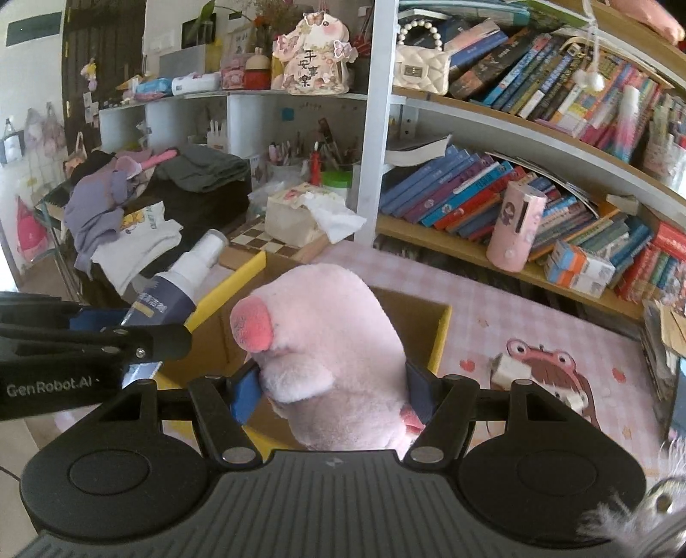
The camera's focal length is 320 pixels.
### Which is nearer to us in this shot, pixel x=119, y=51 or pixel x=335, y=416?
pixel x=335, y=416

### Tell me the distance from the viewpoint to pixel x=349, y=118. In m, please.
0.812

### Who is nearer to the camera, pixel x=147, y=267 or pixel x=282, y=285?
pixel x=282, y=285

